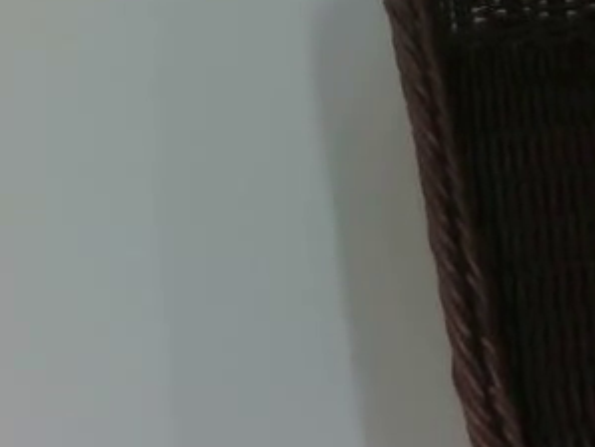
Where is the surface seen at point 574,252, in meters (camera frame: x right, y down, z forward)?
(0.112, 0.012, 0.497)

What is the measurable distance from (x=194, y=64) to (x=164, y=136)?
0.155 ft

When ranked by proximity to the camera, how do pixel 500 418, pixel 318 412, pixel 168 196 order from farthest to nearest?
pixel 168 196
pixel 318 412
pixel 500 418

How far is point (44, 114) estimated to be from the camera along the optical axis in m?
0.539

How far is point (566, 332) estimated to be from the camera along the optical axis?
1.553ft

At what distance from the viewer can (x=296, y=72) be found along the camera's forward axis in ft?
1.848

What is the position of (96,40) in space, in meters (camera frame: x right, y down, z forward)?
(-0.094, -0.085, 0.569)

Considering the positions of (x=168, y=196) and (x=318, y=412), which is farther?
(x=168, y=196)

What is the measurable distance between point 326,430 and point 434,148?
0.115 metres

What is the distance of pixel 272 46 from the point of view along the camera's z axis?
22.59 inches

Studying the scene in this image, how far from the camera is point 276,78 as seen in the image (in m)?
0.561

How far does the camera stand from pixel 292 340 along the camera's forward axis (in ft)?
1.549

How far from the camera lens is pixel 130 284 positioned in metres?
0.484

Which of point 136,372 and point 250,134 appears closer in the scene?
point 136,372

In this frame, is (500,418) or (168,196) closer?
(500,418)

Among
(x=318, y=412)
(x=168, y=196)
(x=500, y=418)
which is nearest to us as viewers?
(x=500, y=418)

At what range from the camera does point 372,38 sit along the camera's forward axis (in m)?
0.580

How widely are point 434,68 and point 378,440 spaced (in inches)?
5.93

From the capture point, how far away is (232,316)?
18.79 inches

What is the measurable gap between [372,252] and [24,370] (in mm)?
146

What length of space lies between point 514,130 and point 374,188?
0.229 feet

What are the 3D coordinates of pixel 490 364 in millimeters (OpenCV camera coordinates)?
(64, 47, 407)

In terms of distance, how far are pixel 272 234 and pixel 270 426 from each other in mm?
89
